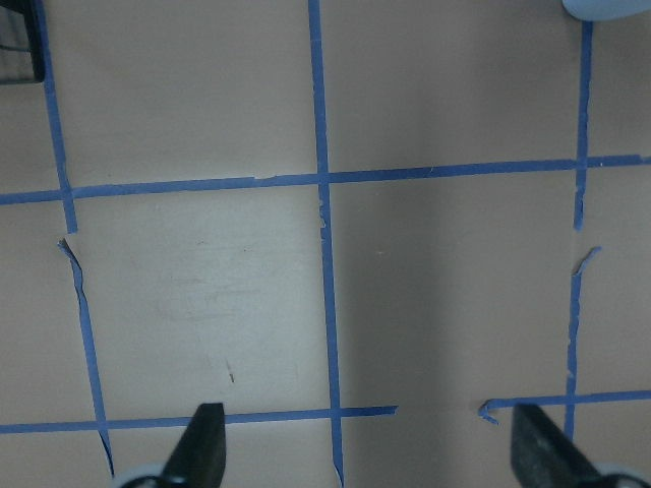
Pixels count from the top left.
dist the surface at x=604, y=261 to the surface at x=350, y=72 ... 30.2 centimetres
the surface at x=604, y=261 depth from viewpoint ... 45.5 centimetres
Euclidean distance the surface at x=629, y=370 to the surface at x=421, y=92 ... 34.8 centimetres
depth of the surface at x=421, y=92 ... 42.5 centimetres
the surface at x=350, y=72 distance from viewpoint ... 42.2 centimetres
